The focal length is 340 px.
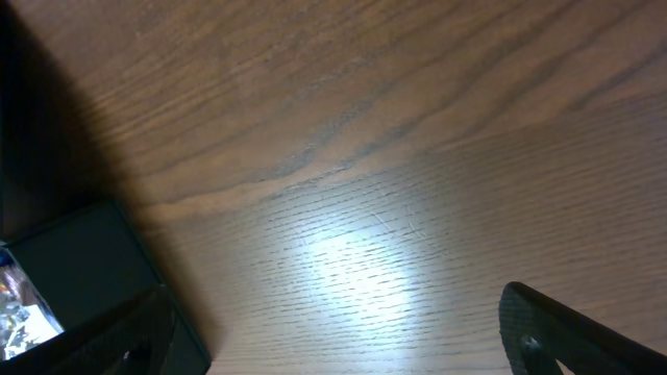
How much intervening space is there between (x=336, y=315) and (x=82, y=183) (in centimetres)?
23.7

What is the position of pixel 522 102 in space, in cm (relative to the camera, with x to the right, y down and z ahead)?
(10.2, -4.4, 17.8)

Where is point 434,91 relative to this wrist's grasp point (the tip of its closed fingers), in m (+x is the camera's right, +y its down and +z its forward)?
(0.058, -0.088, 0.092)

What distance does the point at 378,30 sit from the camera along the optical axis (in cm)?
18.4

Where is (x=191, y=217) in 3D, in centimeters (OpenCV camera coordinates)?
(-10.9, 2.4, 26.4)

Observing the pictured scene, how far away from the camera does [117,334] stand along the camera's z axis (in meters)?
0.076

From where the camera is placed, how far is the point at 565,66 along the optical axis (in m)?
0.167

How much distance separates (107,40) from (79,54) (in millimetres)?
29

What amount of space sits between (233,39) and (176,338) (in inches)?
9.81

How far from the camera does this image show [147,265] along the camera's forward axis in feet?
0.929

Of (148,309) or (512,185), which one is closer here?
(148,309)

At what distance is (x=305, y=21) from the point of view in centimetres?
19.2

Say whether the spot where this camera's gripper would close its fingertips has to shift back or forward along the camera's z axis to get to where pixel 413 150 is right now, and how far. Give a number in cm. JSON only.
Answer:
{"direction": "forward", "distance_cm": 10.7}

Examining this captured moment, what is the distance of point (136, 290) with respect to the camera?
26.8 centimetres

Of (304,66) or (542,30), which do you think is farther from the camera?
(304,66)

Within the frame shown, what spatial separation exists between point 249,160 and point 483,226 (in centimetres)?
15.7

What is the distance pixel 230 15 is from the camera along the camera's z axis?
7.94 inches

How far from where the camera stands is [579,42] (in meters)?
0.162

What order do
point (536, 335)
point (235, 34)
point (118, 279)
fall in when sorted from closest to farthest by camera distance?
point (536, 335)
point (235, 34)
point (118, 279)

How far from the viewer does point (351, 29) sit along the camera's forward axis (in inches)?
7.37

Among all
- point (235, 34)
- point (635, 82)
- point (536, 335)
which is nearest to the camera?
point (536, 335)

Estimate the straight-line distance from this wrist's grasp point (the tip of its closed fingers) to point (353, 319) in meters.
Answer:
0.176

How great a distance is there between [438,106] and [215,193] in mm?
165

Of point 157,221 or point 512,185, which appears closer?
point 512,185

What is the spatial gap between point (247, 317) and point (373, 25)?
0.242 metres

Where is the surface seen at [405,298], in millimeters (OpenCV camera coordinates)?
(53, 79, 238)

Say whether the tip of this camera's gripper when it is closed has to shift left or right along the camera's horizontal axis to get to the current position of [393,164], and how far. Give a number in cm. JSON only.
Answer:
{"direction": "right", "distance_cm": 3.9}
